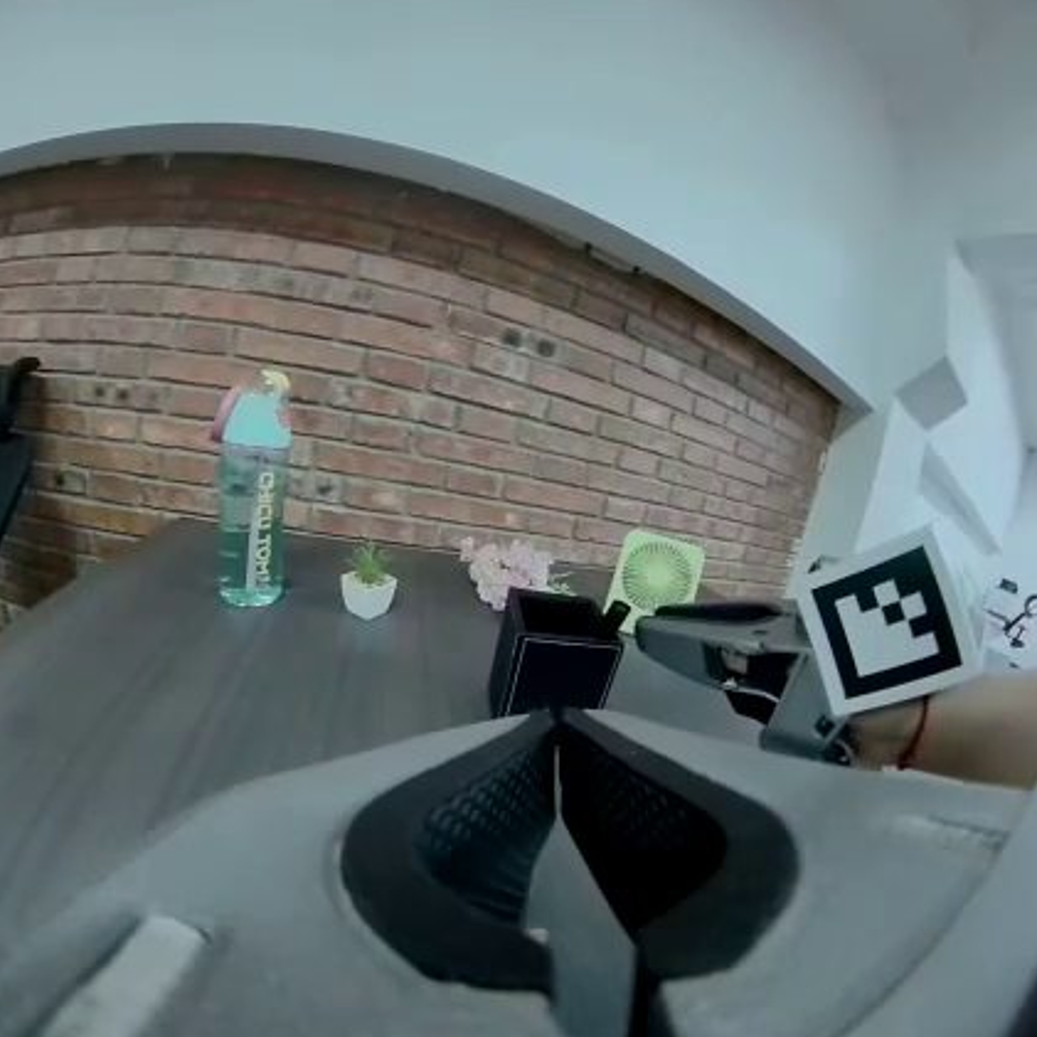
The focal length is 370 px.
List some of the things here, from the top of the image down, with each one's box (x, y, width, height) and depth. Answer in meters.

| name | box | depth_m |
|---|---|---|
| teal water bottle | [214, 369, 77, 237] | 0.327 |
| green fan | [603, 530, 101, 103] | 0.598 |
| pink flower | [458, 537, 96, 74] | 0.566 |
| small potted plant | [342, 542, 55, 79] | 0.429 |
| black pen holder | [488, 589, 135, 128] | 0.286 |

